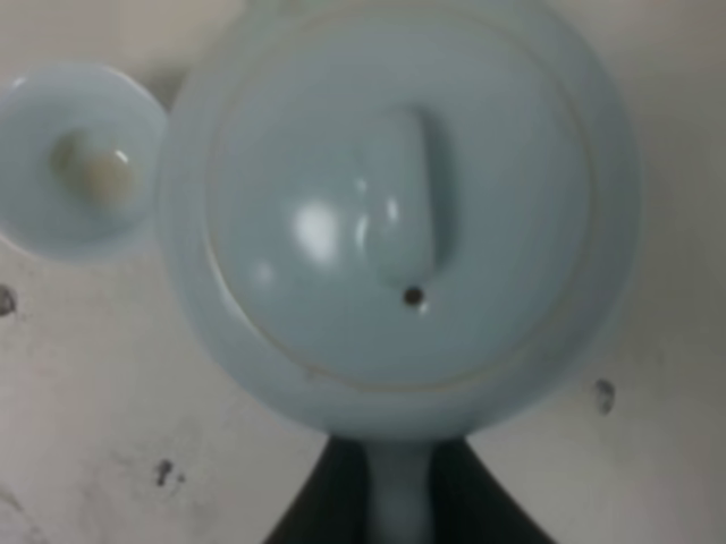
Q1. Tell me the distance from the viewpoint to the teacup located at (79,171). (in inches) Reply in plain English.
A1. That's 8.9 in.

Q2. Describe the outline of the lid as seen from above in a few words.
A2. Round, like a circle

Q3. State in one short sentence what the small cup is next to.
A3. The small cup is next to the pale blue teapot.

Q4. Work out how far the surface at (641,328) is from the camera's viewpoint. (in inches) Reply in plain English.
A4. Depth: 10.4 in.

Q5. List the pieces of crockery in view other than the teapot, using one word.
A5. cup

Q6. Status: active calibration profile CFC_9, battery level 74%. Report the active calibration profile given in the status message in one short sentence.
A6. The active calibration profile is CFC_9.

